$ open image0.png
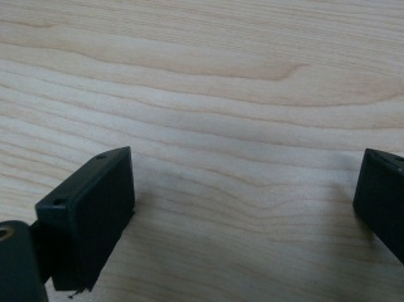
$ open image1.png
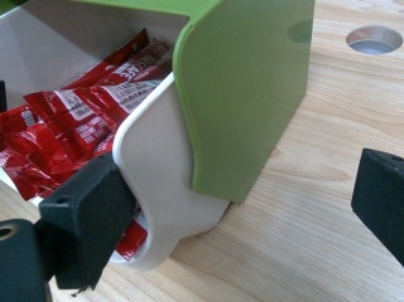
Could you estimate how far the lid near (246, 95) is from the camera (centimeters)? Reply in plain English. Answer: I'd estimate 13.3 cm.
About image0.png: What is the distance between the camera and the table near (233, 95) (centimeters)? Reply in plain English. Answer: The table near (233, 95) sits about 12.4 cm away.
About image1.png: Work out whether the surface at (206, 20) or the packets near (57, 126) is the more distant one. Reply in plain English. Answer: The packets near (57, 126), by depth.
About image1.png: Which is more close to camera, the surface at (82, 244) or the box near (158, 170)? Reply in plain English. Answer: The surface at (82, 244) is closest.
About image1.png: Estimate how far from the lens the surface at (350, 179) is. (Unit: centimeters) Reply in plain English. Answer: 17.7 cm or so.
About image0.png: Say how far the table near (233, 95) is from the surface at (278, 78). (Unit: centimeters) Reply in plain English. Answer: 2.3 cm or so.
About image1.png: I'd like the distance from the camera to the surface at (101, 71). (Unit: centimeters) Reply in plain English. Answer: Roughly 18.7 cm from the viewpoint.
